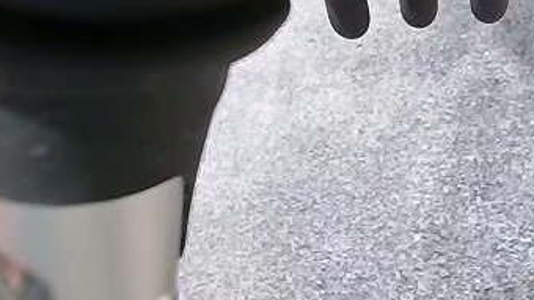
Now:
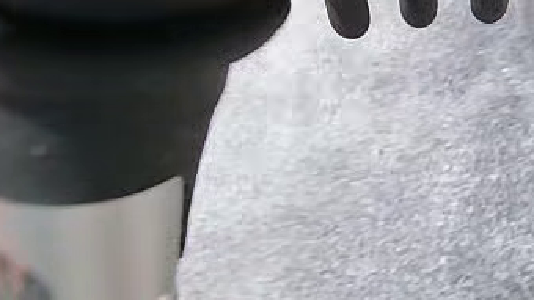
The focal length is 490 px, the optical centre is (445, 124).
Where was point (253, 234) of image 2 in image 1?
[233, 210]
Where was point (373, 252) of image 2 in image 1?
[349, 229]
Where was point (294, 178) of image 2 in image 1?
[273, 155]
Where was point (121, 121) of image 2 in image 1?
on the gripper
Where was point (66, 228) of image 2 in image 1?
on the gripper
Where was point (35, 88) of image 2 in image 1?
on the gripper
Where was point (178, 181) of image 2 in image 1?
on the gripper
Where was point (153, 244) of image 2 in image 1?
on the gripper
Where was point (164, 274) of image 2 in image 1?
on the gripper
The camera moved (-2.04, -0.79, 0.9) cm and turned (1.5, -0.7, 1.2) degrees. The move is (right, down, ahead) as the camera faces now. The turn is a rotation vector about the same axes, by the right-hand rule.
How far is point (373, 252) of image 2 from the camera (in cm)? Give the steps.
Match in image 1: (349, 229)
Lens distortion: small
With the camera's turn undone = (349, 229) rotated by (-1.5, 0.7, -1.2) degrees = (357, 244)
Disparity in x = 357 - 373 = -16 px
Pixels from centre = 357 - 445 = -88 px
Depth = (focal length * move right - pixels from centre * move ahead) / disparity = (490 * (-2.04) - (-88) * 0.9) / (-16) = (-999.6 - (-79.2)) / (-16) = -920.4 / (-16) = 57.5 cm
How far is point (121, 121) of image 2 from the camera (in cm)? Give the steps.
Match in image 1: it moves with the camera, so can't triangulate
Depth ~ 4.4 cm
